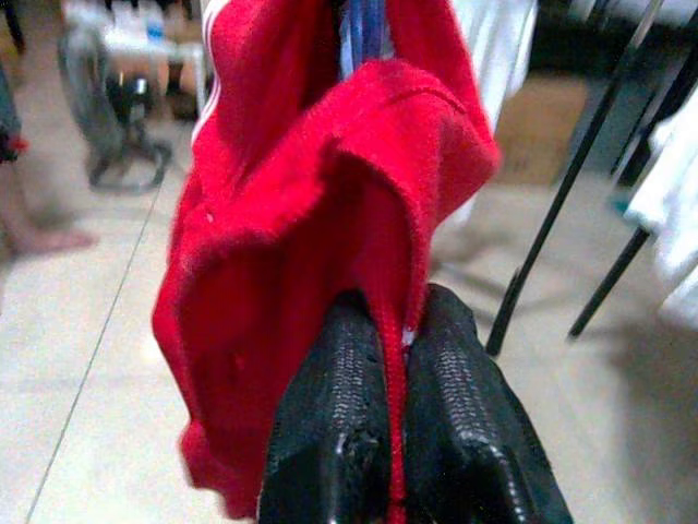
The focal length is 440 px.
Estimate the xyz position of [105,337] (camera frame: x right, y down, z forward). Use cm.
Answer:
(-60.3, 20.1, 107.8)

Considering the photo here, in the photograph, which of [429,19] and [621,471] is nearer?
[429,19]

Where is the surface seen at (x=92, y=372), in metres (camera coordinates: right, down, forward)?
(-0.593, 0.269, 1.007)

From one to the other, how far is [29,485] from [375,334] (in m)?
1.065

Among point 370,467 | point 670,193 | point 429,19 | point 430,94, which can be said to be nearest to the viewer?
point 370,467

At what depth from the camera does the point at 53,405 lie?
94.4 cm

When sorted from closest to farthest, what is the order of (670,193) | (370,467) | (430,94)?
(370,467) < (430,94) < (670,193)

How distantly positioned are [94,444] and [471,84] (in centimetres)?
105.3

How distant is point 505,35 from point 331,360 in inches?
41.44

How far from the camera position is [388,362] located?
6.9 centimetres

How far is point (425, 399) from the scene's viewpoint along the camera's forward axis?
0.063 m

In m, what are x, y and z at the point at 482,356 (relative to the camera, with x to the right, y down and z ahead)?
(0.021, 0.015, 0.068)

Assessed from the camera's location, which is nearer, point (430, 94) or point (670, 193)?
point (430, 94)

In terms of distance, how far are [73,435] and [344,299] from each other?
42.17 inches

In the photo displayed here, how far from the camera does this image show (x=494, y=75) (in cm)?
97.6

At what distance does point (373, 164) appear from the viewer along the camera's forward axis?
0.228ft

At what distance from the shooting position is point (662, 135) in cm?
84.7

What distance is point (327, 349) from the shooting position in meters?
0.066

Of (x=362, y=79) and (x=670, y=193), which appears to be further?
(x=670, y=193)

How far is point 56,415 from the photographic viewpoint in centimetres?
92.9

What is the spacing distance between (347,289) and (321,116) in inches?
1.36

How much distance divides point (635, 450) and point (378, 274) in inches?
46.21

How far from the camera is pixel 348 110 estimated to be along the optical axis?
0.081 m
